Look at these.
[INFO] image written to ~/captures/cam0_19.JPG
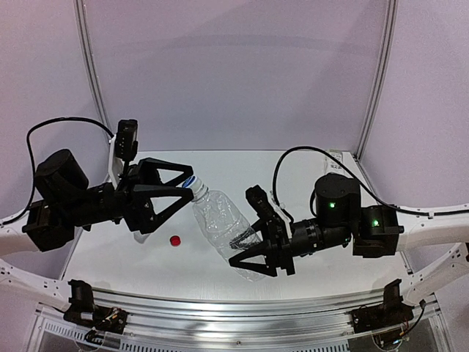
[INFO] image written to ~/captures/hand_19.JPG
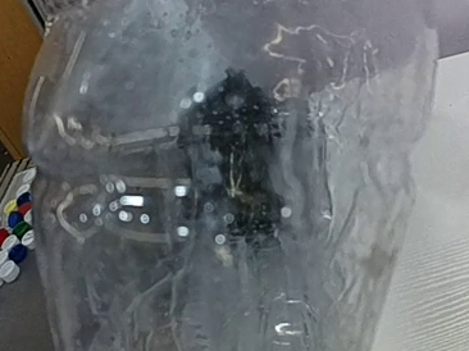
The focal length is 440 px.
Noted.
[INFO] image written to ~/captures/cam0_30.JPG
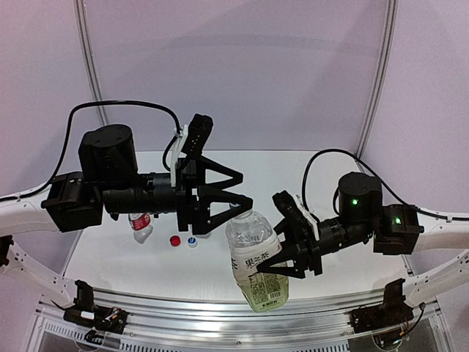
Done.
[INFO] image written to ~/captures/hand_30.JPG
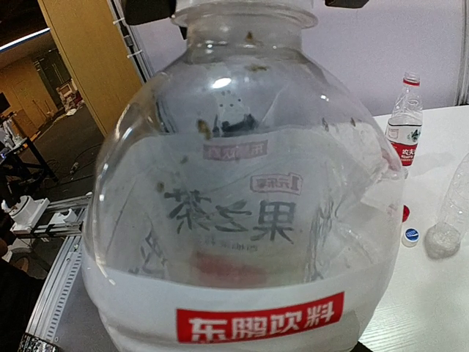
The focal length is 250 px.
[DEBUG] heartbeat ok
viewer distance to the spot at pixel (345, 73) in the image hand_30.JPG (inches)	24.1
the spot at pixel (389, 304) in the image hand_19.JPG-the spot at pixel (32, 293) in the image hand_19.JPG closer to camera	spot at pixel (389, 304) in the image hand_19.JPG
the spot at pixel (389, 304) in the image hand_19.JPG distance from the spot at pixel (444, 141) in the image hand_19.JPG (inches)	9.2
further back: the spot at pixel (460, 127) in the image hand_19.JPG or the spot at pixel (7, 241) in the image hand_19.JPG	spot at pixel (7, 241) in the image hand_19.JPG
